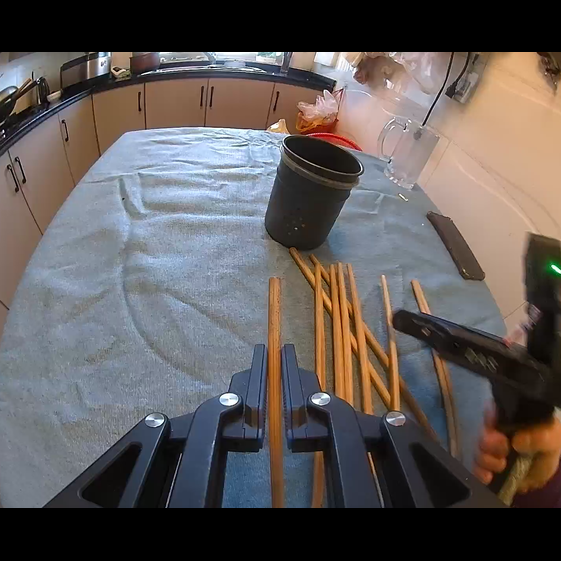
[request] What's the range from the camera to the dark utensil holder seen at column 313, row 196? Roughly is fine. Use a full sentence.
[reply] The distance between the lens and the dark utensil holder seen at column 313, row 196 is 8 inches.
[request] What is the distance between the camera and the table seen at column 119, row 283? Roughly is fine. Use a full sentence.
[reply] Looking through the camera, the table seen at column 119, row 283 is about 7 inches away.
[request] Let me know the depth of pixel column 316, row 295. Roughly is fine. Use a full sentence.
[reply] From the viewpoint of this photo, pixel column 316, row 295 is 9 inches away.
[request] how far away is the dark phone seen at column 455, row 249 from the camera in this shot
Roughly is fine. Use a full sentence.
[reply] The distance from the camera to the dark phone seen at column 455, row 249 is 14 inches.
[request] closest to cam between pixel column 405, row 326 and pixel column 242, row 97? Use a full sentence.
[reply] From the camera's viewpoint, the closer of pixel column 405, row 326 and pixel column 242, row 97 is pixel column 405, row 326.
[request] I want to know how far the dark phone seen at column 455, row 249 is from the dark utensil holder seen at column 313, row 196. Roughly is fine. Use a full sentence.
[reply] The segment joining the dark phone seen at column 455, row 249 and the dark utensil holder seen at column 313, row 196 has a length of 13 inches.
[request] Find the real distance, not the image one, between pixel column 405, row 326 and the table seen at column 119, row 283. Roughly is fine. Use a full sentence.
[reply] A straight line from pixel column 405, row 326 to the table seen at column 119, row 283 would be 10 inches long.
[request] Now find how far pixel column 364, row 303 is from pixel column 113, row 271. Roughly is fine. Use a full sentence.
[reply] The distance from pixel column 113, row 271 to pixel column 364, row 303 is 10 inches.
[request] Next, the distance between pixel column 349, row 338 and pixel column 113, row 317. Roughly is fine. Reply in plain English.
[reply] Straight-line distance, pixel column 349, row 338 to pixel column 113, row 317: 8 inches.
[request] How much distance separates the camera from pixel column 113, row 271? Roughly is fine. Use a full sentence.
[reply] The distance between the lens and pixel column 113, row 271 is 7 inches.
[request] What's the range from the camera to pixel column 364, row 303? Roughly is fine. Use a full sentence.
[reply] Pixel column 364, row 303 appears at a camera distance of 9 inches.
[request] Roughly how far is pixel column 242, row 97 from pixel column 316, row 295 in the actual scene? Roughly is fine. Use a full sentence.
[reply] The distance separating pixel column 242, row 97 and pixel column 316, row 295 is roughly 53 inches.
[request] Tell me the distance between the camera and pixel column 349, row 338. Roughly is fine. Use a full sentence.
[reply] By my estimate, pixel column 349, row 338 is 8 inches from the camera.
